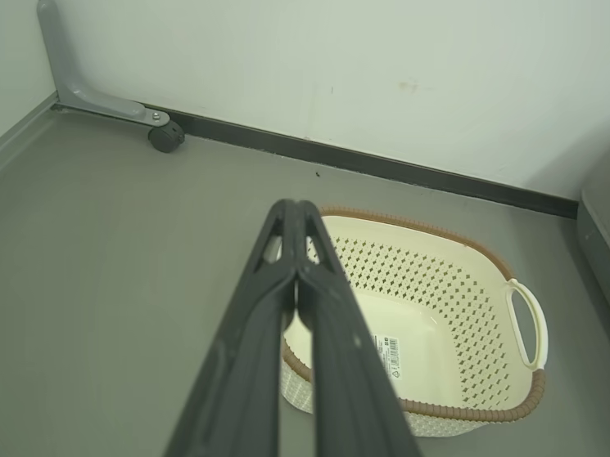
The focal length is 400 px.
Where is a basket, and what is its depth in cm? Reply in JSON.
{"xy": [433, 285], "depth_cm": 58.4}
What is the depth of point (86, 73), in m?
0.755
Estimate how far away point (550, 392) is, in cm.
55.0
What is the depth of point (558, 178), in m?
0.767
